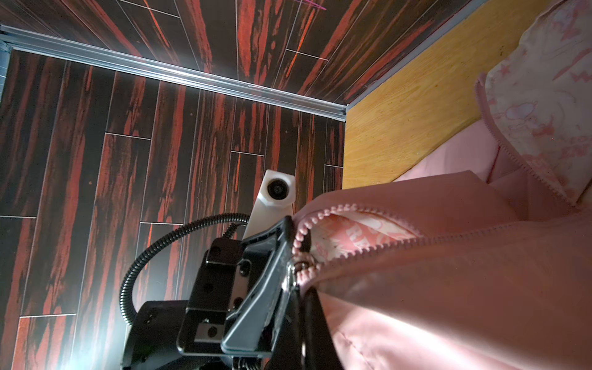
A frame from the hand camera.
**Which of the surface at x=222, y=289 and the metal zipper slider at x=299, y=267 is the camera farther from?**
surface at x=222, y=289

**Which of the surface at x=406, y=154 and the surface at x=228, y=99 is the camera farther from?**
surface at x=228, y=99

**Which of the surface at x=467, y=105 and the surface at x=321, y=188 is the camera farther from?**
surface at x=321, y=188

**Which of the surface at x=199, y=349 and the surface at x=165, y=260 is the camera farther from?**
surface at x=165, y=260

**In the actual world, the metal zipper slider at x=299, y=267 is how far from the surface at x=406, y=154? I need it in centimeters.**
43.0

